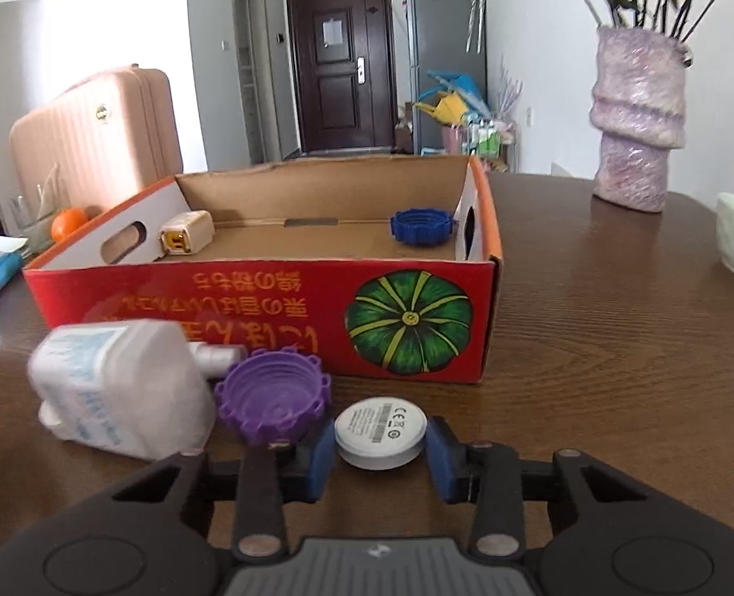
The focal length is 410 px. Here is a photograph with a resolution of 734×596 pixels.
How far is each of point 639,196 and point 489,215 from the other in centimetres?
35.3

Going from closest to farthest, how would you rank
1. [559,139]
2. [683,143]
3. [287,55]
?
[683,143] < [559,139] < [287,55]

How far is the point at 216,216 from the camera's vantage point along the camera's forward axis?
416 millimetres

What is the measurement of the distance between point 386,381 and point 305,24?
4.840 metres

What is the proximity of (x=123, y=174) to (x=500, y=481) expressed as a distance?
604mm

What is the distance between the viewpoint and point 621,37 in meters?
0.326

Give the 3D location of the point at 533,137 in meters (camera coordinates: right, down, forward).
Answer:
(0.705, -0.703, 1.547)

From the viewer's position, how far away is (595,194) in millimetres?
461

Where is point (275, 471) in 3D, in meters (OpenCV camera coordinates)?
(-0.020, 0.037, 0.079)

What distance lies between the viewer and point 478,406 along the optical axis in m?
0.182

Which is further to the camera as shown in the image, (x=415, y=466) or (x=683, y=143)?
(x=683, y=143)

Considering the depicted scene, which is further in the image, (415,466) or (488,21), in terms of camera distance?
(488,21)

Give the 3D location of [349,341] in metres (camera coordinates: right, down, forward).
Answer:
(-0.008, 0.021, 0.191)

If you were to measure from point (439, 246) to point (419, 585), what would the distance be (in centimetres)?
30.0

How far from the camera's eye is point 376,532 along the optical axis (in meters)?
0.131

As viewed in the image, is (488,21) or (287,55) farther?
(287,55)

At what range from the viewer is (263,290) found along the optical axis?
0.184 metres

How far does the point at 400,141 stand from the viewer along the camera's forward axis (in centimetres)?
407.0

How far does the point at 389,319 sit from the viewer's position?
18.0 centimetres

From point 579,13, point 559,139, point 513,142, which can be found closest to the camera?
point 579,13

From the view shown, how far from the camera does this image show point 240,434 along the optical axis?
168mm

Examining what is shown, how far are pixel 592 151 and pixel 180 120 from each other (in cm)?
252.4

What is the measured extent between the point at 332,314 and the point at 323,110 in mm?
4702
